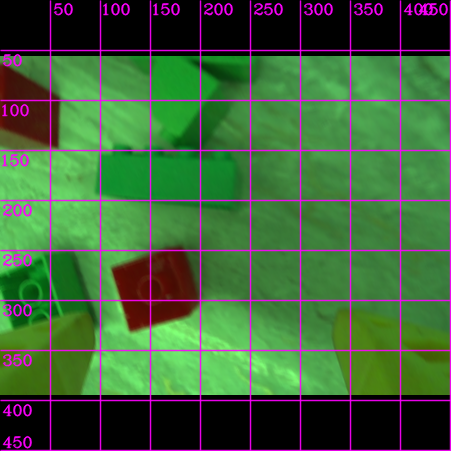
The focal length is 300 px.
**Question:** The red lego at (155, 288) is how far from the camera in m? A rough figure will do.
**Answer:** 0.14

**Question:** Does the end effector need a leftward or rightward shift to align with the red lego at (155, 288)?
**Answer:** left

